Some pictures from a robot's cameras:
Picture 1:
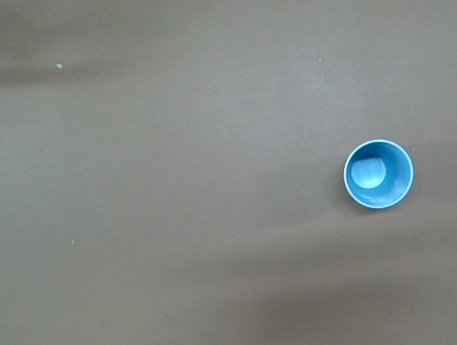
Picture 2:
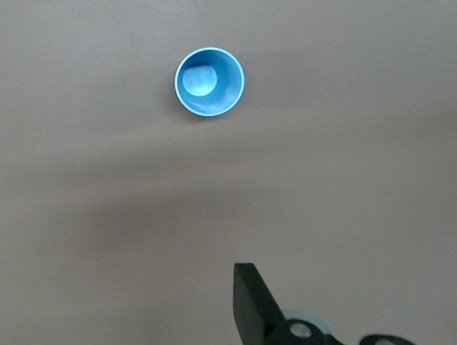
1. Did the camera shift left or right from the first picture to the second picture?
Right.
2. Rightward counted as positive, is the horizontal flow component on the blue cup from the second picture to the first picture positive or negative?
Positive.
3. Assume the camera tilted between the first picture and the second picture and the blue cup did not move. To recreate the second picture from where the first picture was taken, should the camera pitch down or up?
Down.
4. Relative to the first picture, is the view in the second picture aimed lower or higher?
Lower.
